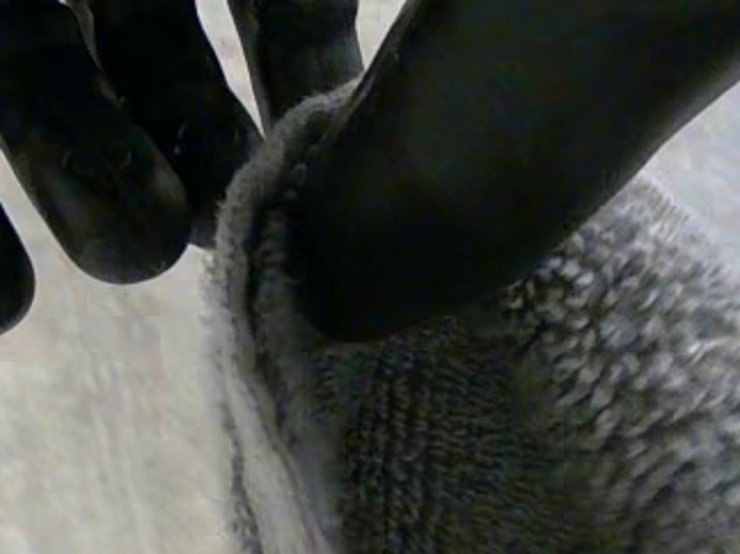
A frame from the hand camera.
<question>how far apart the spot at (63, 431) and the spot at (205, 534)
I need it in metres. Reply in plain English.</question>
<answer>The distance separating the spot at (63, 431) and the spot at (205, 534) is roughly 0.138 m.</answer>
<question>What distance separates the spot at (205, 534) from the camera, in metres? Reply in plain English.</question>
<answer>The spot at (205, 534) appears at a camera distance of 0.670 m.</answer>
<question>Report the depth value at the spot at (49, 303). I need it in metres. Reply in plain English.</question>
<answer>The camera sees the spot at (49, 303) at a depth of 0.626 m.</answer>
